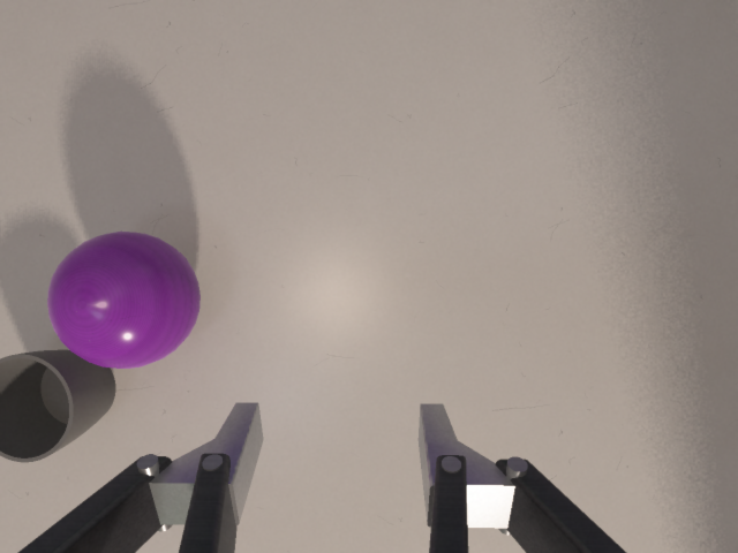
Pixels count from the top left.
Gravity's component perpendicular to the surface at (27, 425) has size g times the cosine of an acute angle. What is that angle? About 82°
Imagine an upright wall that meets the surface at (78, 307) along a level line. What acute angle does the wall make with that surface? About 84°
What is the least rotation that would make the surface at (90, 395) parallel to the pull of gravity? About 6°
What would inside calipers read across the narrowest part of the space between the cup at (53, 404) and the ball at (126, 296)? About 1.3 centimetres
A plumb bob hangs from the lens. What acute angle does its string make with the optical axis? About 6°
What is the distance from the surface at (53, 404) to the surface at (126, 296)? About 11.6 centimetres
